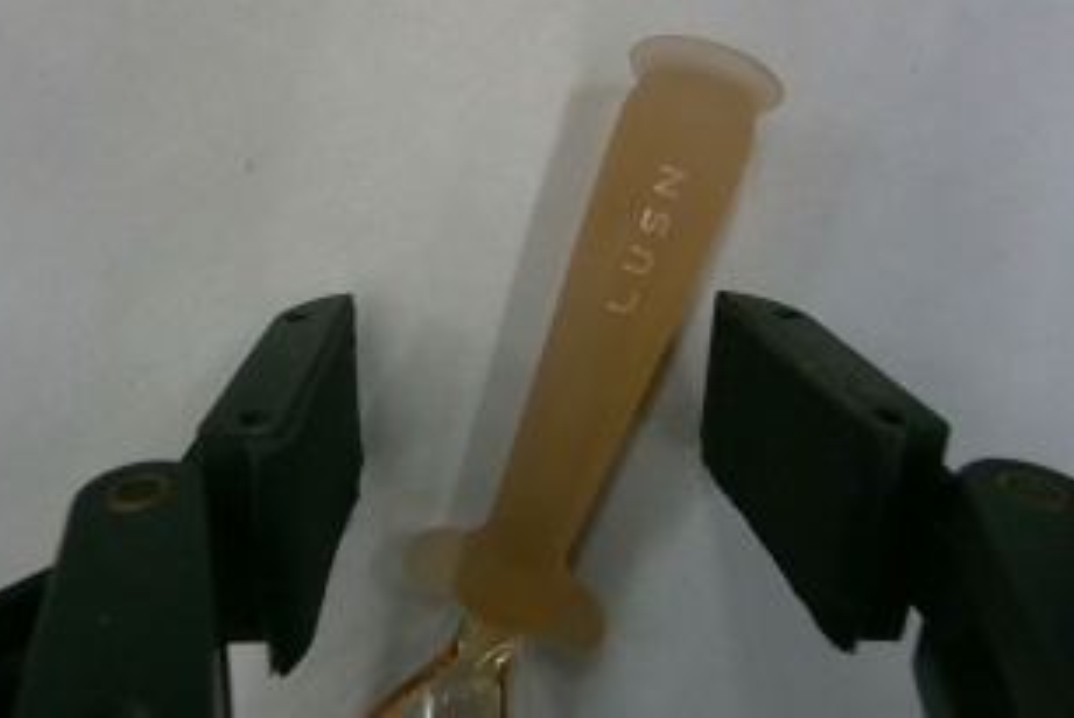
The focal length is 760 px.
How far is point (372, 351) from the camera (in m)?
0.109
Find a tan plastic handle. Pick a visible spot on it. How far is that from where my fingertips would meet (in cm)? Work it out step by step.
Where the fingertips would meet: at (541, 341), depth ≈ 11.2 cm
Tan plastic handle: at (701, 96), depth ≈ 10.0 cm
Forward = object depth - fingertip depth = 10.0 - 11.2 = -1.2 cm
Right of the fingertips ≈ 2.0 cm
Down from the fingertips ≈ -3.3 cm
Total distance = √(forward² + right² + down²) = √((-1.2)² + 2.0² + (-3.3)²) = 4.0 cm
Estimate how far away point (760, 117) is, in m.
0.108
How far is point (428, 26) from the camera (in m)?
0.113
